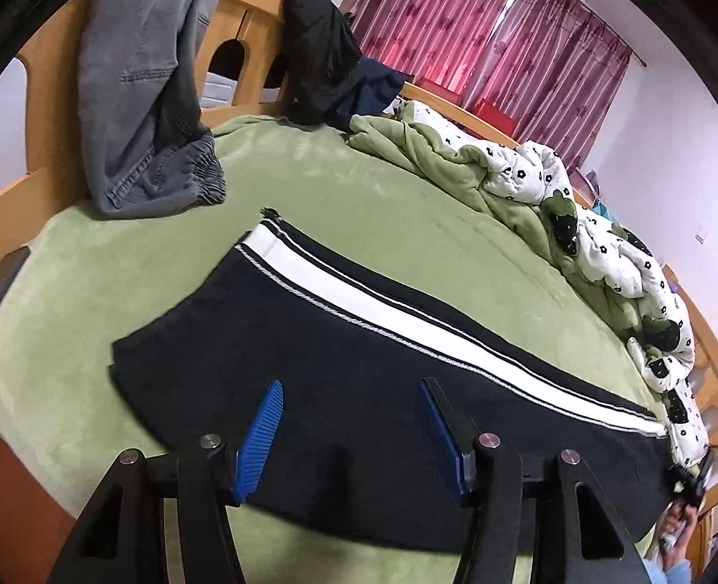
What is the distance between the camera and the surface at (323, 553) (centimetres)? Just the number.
11

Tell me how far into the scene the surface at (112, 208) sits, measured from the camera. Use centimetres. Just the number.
22

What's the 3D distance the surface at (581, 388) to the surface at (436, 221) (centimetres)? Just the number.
41

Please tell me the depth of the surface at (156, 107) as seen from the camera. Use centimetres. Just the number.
26

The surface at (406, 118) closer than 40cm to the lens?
Nope

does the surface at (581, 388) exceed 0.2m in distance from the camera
Yep

